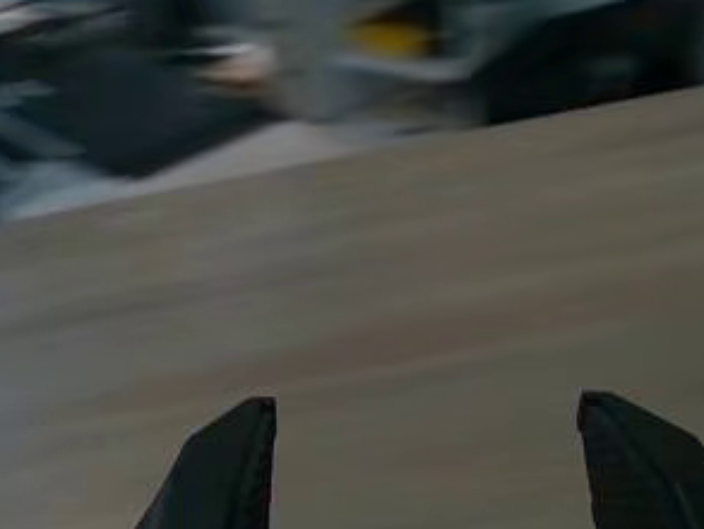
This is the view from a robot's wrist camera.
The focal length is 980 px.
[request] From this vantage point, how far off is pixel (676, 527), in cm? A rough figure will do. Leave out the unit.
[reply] 8
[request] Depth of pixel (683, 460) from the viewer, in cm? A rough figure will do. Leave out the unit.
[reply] 9
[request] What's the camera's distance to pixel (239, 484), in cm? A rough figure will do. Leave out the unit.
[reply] 8
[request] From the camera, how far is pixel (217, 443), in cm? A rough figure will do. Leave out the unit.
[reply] 9
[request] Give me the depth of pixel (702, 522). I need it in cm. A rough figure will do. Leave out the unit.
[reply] 8
